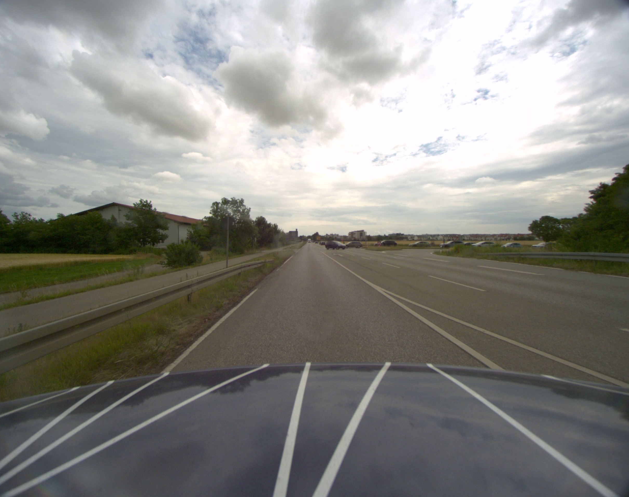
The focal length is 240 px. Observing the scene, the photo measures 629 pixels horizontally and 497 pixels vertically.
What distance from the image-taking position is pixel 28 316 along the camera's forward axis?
20.1ft

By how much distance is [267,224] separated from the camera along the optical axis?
59206mm

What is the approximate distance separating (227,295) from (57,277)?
17702mm

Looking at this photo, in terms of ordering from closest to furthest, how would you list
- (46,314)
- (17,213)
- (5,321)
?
(5,321) < (46,314) < (17,213)

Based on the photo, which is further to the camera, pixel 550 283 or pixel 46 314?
pixel 550 283

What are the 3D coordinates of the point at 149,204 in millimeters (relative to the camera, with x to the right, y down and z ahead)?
(-27979, -7543, 39149)

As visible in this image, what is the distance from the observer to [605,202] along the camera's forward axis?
1924cm

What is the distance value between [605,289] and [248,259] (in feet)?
77.3

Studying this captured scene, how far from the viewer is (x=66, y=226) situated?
3540cm

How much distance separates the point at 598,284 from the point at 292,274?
11261mm

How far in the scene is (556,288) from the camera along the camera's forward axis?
7.64 m

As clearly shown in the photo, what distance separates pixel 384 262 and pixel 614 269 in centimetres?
1028

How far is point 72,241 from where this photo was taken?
35.0 metres

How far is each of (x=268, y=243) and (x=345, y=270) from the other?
5549 cm

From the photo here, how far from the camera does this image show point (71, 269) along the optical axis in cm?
1861

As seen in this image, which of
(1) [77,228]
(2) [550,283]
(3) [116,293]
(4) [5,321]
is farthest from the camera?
(1) [77,228]

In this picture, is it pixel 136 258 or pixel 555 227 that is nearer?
pixel 136 258

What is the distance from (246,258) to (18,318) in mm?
20096

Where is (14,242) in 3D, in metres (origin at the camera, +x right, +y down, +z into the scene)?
(-46.40, -0.93, 35.22)

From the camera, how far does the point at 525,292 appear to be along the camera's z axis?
708 cm

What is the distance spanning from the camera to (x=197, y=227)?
161ft

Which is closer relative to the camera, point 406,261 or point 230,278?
point 230,278

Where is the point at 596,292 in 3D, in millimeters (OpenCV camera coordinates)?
(7939, 1242, 6879)
